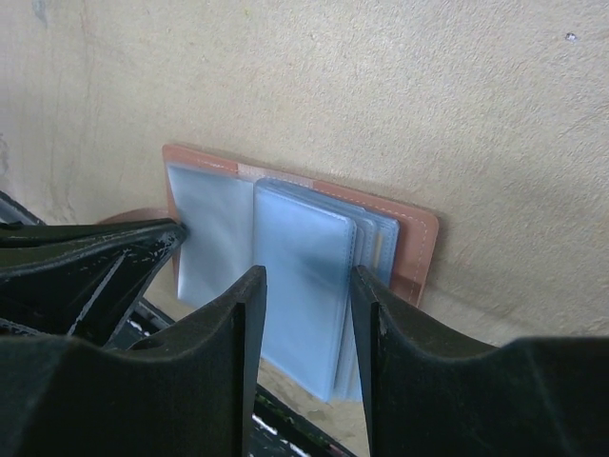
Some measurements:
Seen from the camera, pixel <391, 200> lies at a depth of 155mm.
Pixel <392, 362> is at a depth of 73mm.
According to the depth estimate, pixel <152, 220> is 211mm from the camera.
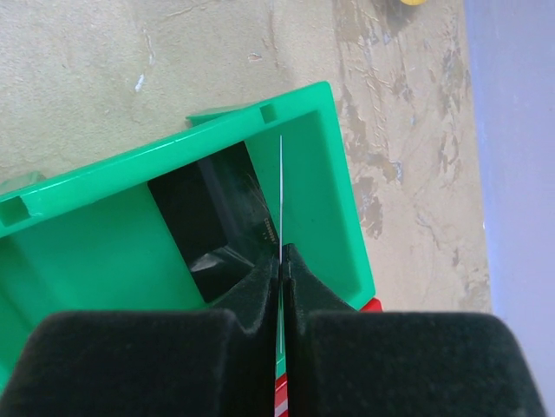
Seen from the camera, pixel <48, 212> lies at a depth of 97mm.
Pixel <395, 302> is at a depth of 342mm.
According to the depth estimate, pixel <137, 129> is 179mm from the camera.
